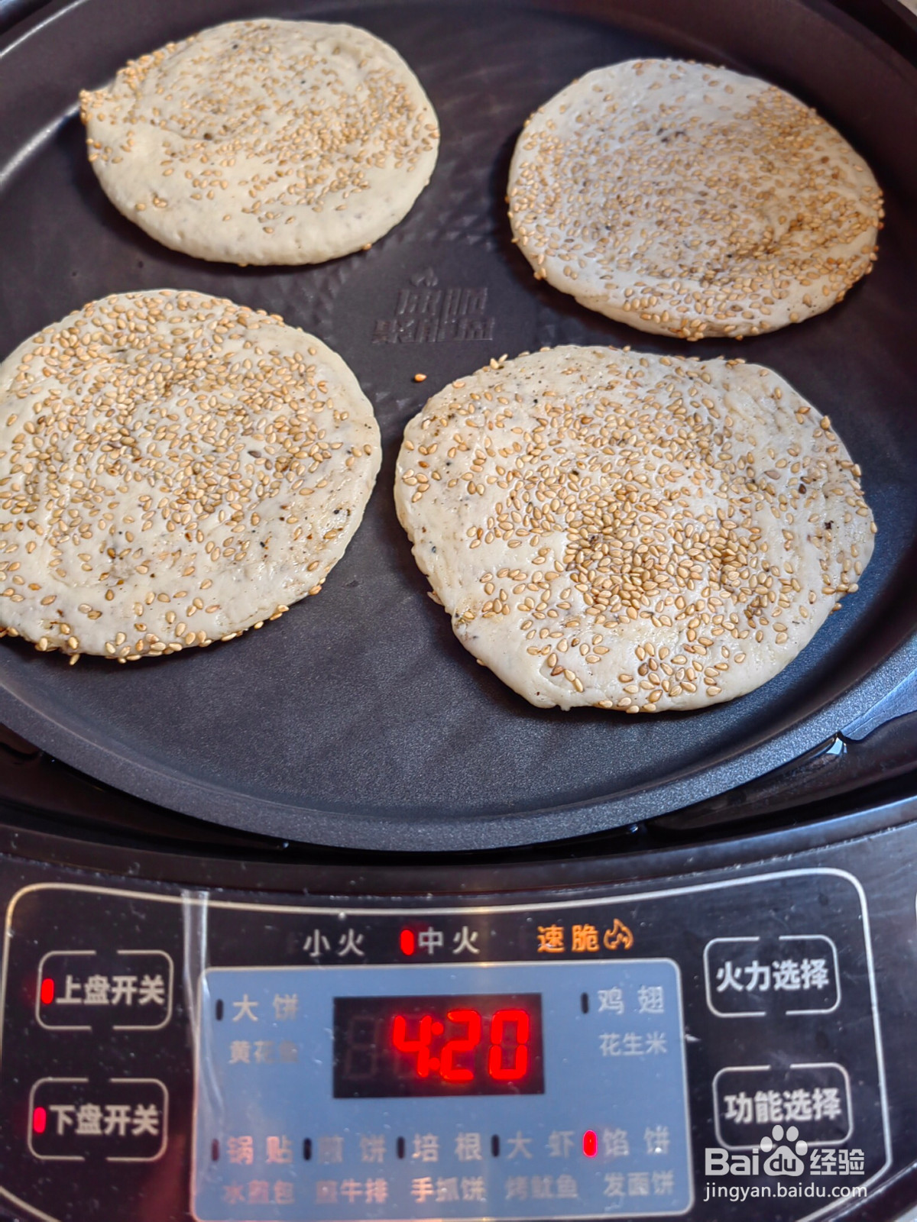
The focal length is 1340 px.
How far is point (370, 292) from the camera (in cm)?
39.0
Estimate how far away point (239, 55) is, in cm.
41.4
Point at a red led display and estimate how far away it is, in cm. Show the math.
Pixel: (437, 1045)
Edge pixels: (334, 1048), (539, 1045)
Apparent span = √((539 - 334)² + (1048 - 1045)²) = 205 px
Physical span ≈ 4.1 cm
Distance = focal length · physical span / apparent span = 1340 · 4.1 / 205 = 26.8 cm
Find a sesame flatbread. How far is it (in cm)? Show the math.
Pixel: (630, 525)
Edge pixels: (395, 496), (868, 551)
Apparent span = √((868 - 395)² + (551 - 496)²) = 476 px
Physical span ≈ 12.4 cm
Distance = focal length · physical span / apparent span = 1340 · 12.4 / 476 = 34.9 cm
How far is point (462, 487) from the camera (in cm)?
35.4
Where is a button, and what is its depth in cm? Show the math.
Pixel: (98, 1120)
Edge pixels: (28, 1121), (168, 1118)
Apparent span = √((168 - 28)² + (1121 - 1118)²) = 140 px
Physical span ≈ 2.8 cm
Distance = focal length · physical span / apparent span = 1340 · 2.8 / 140 = 26.8 cm
